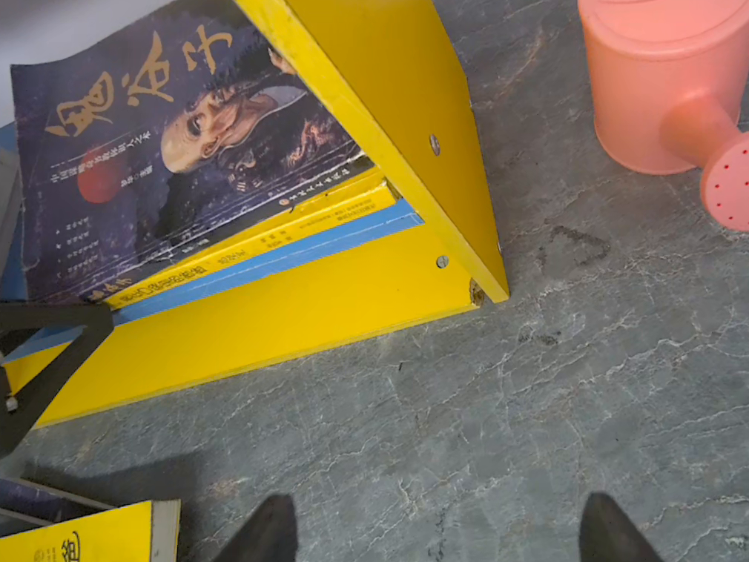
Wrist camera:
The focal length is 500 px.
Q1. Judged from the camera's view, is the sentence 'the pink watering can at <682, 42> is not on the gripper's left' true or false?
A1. True

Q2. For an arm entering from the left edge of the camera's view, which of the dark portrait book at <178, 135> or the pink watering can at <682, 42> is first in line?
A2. The dark portrait book

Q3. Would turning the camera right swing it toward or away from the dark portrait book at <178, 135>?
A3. Away from

